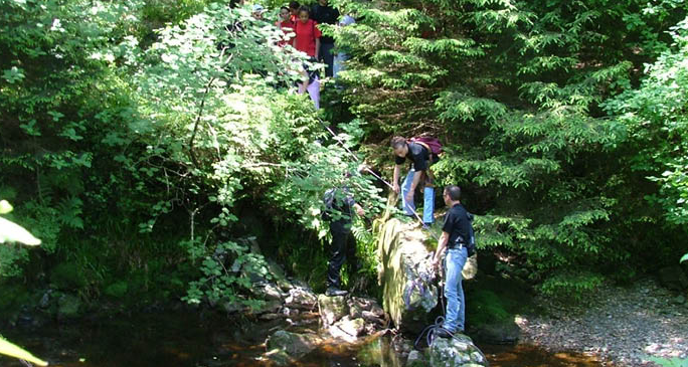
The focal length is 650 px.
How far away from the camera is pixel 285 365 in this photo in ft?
24.3

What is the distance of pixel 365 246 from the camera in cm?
994

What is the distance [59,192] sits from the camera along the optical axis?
8.55 metres

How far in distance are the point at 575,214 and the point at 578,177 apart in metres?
1.00

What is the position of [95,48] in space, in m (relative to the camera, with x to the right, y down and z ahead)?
(-3.02, -1.63, 7.83)

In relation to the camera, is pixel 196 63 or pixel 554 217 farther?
pixel 554 217

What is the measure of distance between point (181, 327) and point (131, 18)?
161 inches

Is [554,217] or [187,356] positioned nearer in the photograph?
[187,356]

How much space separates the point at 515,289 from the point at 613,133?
2753mm

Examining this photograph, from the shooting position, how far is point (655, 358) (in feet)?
7.25

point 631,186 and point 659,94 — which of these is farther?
point 631,186

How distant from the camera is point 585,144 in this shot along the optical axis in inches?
353

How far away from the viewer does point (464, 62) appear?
33.3 ft

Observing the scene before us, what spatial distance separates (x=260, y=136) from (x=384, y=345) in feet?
10.2

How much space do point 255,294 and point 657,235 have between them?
6147 millimetres

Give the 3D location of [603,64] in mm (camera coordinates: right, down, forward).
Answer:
(3960, -1815, 9917)

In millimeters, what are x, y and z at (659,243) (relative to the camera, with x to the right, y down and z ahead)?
(4825, 924, 9928)

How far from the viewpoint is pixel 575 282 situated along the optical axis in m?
8.75

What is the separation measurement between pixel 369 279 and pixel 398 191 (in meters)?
1.53

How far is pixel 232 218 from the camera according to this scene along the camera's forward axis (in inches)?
302

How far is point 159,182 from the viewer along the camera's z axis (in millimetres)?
9709
